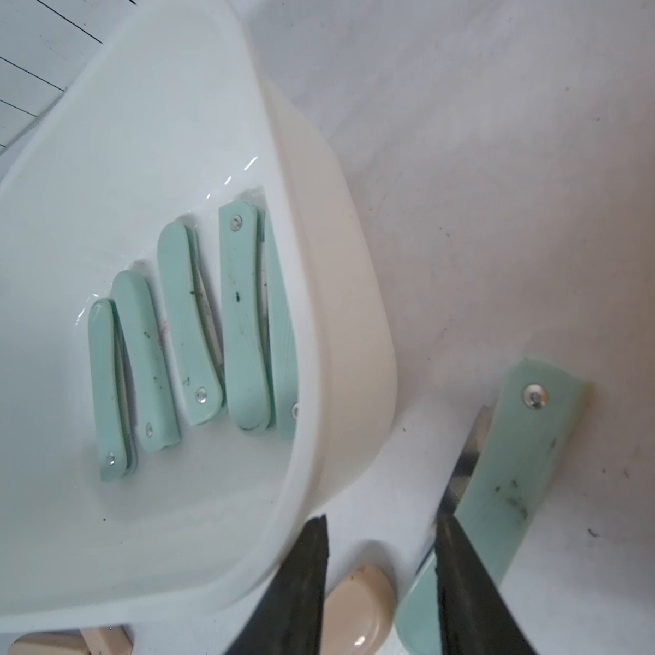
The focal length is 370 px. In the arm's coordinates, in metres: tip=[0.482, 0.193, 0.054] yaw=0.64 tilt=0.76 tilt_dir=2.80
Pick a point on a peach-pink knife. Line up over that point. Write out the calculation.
Peach-pink knife: pixel (358, 612)
Spot straight below the gripper: (427, 504)
Offset right in the image ≈ -0.022 m
Offset up in the image ≈ -0.032 m
Image right, in the arm's axes = (cos(yaw), sin(yaw)) = (cos(0.64), sin(0.64)) = (0.802, 0.597)
Image up, in the arm's axes = (-sin(yaw), cos(yaw)) = (-0.597, 0.802)
Move = offset right · image right + offset up · image up = -0.022 · (0.802, 0.597) + (-0.032) · (-0.597, 0.802) = (0.001, -0.039) m
New position = tip + move = (0.482, 0.193) + (0.001, -0.039) = (0.483, 0.154) m
Distance to move = √(0.001² + (-0.039)²) = 0.039 m
Lined up to begin with (within 0.02 m)? 0.039 ≥ 0.02, so no
